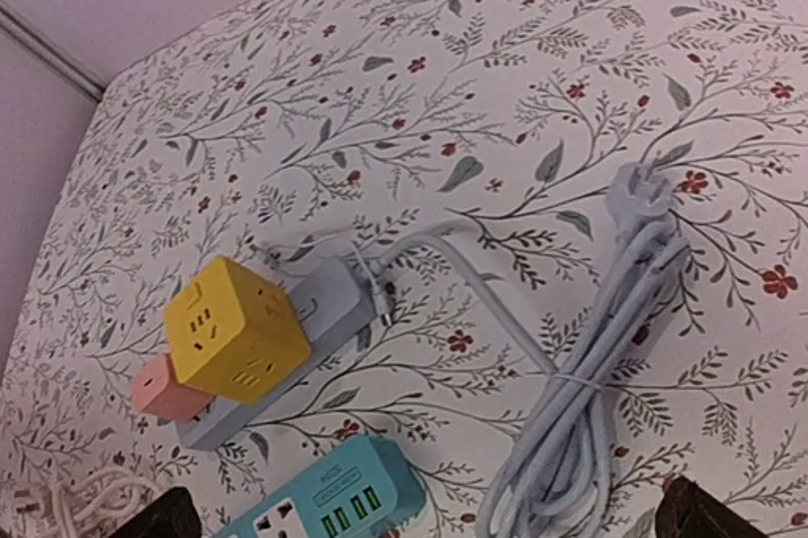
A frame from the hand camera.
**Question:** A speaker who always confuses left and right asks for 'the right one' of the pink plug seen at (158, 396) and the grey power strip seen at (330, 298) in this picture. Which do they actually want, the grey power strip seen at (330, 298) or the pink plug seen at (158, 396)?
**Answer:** the pink plug

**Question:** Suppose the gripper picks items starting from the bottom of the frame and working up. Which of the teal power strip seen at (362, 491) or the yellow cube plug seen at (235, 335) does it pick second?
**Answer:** the yellow cube plug

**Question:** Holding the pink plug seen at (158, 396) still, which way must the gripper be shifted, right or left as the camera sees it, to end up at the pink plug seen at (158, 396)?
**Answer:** left

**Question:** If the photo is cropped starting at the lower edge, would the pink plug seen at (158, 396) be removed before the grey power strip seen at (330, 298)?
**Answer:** yes

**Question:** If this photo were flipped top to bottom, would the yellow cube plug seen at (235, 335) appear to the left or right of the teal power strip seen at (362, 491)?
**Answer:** left

